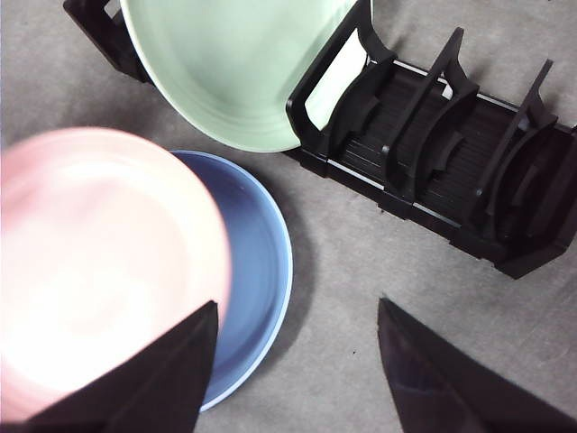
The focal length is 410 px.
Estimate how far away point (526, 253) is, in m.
0.25
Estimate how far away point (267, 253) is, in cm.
30.7
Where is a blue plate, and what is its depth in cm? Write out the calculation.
Position in the image: (261, 250)
Opposite edges: (227, 160), (251, 373)
Size in pixels = √((251 - 227)² + (373 - 160)²) = 214 px
Actual size ≈ 15.5 cm
Distance = focal length × actual size / size in pixels = 410 × 15.5 / 214 = 29.7 cm
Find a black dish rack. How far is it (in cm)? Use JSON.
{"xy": [463, 162], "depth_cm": 31.1}
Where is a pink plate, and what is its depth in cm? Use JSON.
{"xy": [114, 243], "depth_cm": 27.1}
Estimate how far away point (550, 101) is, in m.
0.32
